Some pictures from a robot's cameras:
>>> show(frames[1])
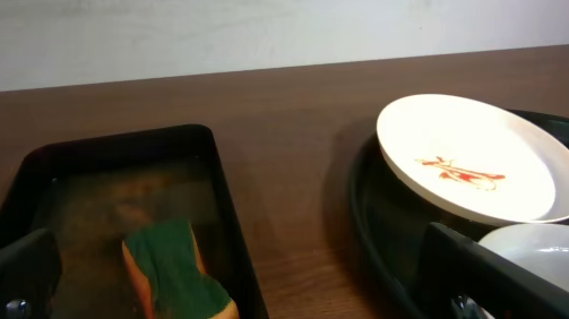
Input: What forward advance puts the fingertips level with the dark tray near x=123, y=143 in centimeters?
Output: 26.3 cm.
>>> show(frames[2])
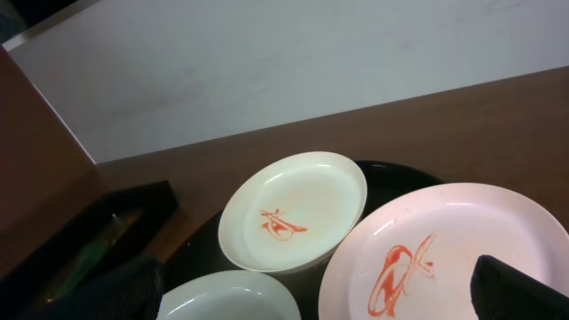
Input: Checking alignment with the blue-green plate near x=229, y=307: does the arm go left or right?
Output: Left.
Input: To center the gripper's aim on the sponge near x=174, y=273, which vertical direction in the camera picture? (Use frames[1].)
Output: Down.
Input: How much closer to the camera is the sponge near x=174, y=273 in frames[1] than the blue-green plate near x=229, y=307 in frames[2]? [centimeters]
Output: 6.1 cm.
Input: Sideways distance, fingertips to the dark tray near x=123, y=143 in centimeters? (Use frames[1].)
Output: Left by 12.5 cm.
